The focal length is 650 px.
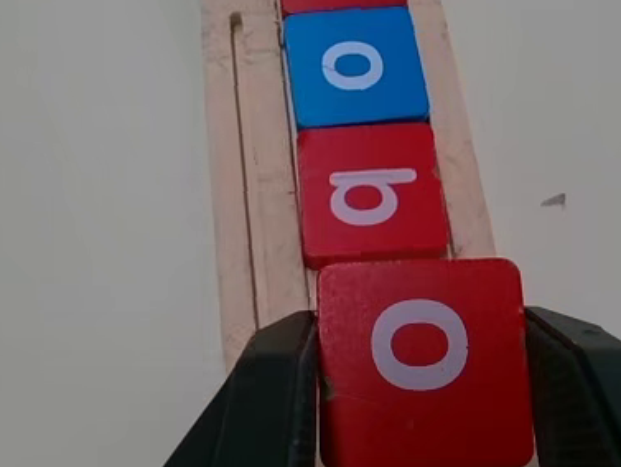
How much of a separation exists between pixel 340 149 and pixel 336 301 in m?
0.058

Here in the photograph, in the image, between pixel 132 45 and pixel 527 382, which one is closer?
pixel 527 382

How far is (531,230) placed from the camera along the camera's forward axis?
0.168 metres

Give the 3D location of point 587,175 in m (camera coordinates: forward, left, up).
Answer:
(0.174, -0.076, 0.016)

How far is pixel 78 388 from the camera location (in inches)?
6.14

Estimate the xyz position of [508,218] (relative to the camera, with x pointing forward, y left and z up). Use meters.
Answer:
(0.168, -0.052, 0.004)

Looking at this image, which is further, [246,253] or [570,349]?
[246,253]

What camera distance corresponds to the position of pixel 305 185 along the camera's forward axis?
143 millimetres

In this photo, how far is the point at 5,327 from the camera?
162 mm

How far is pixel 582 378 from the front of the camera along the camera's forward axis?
0.237 feet

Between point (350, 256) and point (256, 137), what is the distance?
5.0 cm

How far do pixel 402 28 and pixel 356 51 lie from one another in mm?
13

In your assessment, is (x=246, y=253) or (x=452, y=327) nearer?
(x=452, y=327)

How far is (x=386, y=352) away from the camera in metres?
0.092

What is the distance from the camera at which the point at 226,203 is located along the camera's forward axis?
166mm

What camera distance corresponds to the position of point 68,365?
0.518ft

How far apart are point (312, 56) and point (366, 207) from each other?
0.042 meters

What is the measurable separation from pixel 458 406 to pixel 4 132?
0.479 ft

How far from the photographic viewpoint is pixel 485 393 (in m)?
0.090

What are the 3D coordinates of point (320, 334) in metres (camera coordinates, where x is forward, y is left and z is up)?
(0.094, -0.002, -0.015)

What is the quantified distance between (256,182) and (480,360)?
0.090 m
